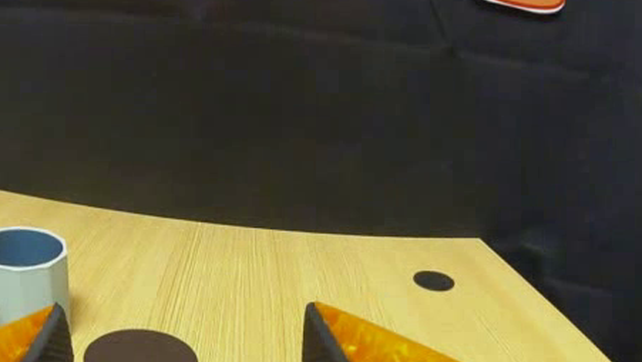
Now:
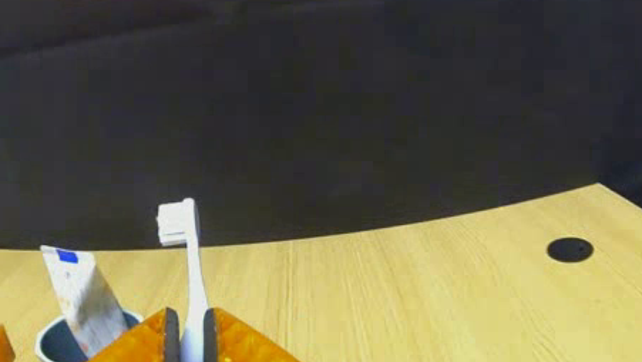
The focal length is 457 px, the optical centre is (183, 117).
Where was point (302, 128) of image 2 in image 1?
[228, 126]
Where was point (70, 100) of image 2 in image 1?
[42, 59]
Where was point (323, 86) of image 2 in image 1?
[255, 95]
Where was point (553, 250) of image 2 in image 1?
[419, 278]
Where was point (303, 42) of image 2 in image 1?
[250, 56]
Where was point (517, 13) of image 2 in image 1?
[439, 74]
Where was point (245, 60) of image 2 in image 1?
[198, 59]
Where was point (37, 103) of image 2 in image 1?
[13, 55]
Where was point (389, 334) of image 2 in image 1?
[254, 306]
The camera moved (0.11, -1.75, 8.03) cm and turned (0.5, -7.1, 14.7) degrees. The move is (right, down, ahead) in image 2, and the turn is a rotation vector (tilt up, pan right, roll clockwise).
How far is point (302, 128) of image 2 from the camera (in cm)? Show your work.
Match in image 1: (228, 126)
Lens distortion: small
Without the rotation = (228, 126) rotated by (-0.5, 7.1, -14.7) degrees = (287, 111)
Parallax in y = 111 − 128 = -17 px
Pixels from centre = 111 − 117 = -6 px
Depth = (focal length × move down − pixels from centre × move ahead) / parallax = (457 × (-1.75) − (-6) × 8.03) / (-17) = (-799.75 − (-48.18)) / (-17) = -751.57 / (-17) = 44.2 cm
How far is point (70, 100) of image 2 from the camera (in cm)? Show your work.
Match in image 1: (42, 59)
Lens distortion: too large to triangulate
Depth ≈ 49.7 cm
